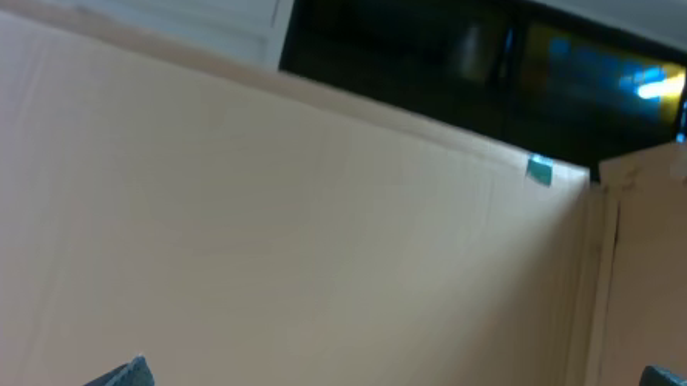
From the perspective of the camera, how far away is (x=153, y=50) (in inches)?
27.17

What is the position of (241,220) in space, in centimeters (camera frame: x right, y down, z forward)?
(-13.2, 3.6, 67.9)

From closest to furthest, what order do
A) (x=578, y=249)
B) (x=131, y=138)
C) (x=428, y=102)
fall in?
(x=131, y=138), (x=578, y=249), (x=428, y=102)

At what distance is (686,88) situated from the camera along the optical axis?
252.0cm

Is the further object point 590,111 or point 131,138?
point 590,111

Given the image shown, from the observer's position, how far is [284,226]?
0.690 m

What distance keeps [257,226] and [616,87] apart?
2.370 m

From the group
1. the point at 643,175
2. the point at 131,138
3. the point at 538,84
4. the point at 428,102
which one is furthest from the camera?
the point at 538,84

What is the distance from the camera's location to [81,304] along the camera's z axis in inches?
24.68

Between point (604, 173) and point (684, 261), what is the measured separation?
0.245 metres

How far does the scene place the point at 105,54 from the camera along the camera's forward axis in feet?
2.212

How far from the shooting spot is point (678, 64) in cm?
253.5

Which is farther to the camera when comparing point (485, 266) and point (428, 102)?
point (428, 102)

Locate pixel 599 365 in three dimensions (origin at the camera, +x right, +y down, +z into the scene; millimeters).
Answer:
(390, 262, 717)

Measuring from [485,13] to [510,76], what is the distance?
1.044 feet

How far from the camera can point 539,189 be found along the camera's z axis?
783 mm

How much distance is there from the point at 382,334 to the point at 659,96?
249.9 centimetres

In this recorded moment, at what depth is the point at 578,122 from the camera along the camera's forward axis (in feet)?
7.667

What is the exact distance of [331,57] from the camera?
210.4cm

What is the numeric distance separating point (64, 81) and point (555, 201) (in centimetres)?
71.8

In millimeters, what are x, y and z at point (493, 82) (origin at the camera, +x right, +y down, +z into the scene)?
(694, -508, 2261)

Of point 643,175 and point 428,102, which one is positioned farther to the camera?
point 428,102

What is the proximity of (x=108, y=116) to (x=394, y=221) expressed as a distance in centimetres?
39.8
